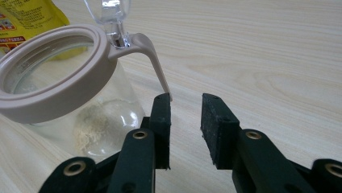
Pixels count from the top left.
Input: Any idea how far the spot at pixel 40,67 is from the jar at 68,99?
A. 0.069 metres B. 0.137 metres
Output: A
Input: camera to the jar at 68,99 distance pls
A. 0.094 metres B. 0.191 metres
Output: A
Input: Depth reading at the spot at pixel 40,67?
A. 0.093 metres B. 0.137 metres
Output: B
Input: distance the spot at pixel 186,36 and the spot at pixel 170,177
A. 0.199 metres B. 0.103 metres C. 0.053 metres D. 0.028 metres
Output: A
